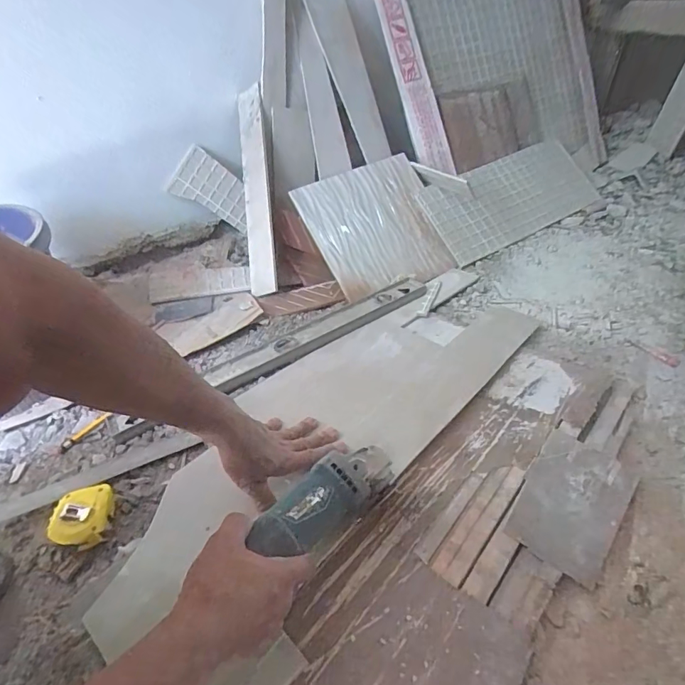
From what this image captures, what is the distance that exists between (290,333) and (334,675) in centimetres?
54.9

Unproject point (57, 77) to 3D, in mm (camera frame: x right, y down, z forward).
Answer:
(-566, -528, 898)

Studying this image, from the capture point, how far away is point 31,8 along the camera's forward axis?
2.694ft

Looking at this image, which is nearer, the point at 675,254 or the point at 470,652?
the point at 470,652

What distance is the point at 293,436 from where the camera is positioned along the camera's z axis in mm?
599

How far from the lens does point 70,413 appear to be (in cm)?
74.6

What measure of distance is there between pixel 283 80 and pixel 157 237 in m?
0.47

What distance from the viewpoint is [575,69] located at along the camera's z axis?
3.861ft

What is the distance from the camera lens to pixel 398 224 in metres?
1.01

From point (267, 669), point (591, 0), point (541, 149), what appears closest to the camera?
point (267, 669)

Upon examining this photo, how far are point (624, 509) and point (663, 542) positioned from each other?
0.05m

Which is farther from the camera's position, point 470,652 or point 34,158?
point 34,158

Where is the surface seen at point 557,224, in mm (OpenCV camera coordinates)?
(528, -289, 1109)

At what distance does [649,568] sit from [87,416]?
0.80 m

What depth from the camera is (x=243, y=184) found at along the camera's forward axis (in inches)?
40.99

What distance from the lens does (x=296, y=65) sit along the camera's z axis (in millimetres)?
1033

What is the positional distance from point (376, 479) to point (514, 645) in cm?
19.9

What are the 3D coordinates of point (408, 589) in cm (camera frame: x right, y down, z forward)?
(6.9, 25.8, 47.1)

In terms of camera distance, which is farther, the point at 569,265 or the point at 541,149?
the point at 541,149

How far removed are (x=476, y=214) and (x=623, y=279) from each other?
336 mm

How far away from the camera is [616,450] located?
1.963 feet

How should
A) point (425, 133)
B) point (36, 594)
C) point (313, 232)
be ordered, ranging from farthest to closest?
point (425, 133) > point (313, 232) > point (36, 594)

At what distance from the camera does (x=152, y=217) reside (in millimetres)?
1087
